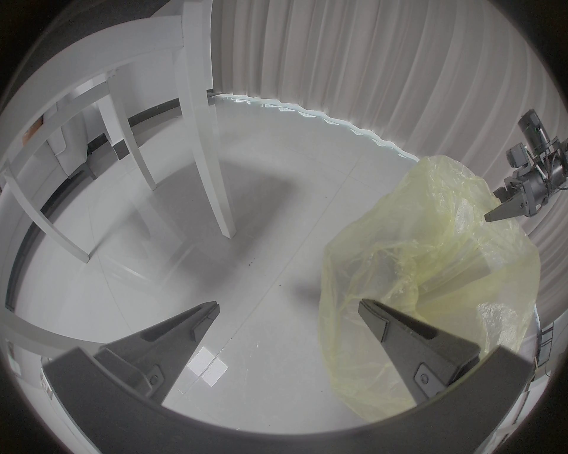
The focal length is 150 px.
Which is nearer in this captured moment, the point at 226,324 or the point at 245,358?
the point at 245,358

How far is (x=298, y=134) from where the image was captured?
760 millimetres

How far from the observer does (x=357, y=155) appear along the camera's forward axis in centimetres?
70.8

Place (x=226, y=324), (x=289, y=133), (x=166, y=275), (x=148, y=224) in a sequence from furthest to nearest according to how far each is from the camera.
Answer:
(x=289, y=133) → (x=148, y=224) → (x=166, y=275) → (x=226, y=324)

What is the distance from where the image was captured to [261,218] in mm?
403

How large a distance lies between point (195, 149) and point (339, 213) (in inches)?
15.64

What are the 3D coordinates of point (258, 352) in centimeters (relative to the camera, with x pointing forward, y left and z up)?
(22.9, 4.7, -22.5)

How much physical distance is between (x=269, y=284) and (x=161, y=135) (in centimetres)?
106.5

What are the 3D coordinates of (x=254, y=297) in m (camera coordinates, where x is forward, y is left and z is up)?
(0.288, 0.060, -0.140)

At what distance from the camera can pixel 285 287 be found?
0.307 meters

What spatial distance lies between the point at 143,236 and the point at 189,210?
153mm

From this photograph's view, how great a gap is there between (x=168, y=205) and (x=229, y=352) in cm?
42.4

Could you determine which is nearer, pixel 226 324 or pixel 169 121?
pixel 226 324

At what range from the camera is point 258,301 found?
285 mm

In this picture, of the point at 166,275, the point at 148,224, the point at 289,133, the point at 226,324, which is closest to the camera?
the point at 226,324

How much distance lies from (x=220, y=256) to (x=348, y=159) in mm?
673

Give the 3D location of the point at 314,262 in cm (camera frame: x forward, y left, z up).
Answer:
(34.6, -6.9, -8.0)

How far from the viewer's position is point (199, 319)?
71 mm

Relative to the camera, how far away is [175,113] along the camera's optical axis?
0.961 m

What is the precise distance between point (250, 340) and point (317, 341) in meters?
0.127

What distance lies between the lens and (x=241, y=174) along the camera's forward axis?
19.75 inches

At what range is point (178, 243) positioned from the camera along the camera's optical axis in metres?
0.334

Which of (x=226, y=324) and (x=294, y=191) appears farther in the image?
(x=294, y=191)
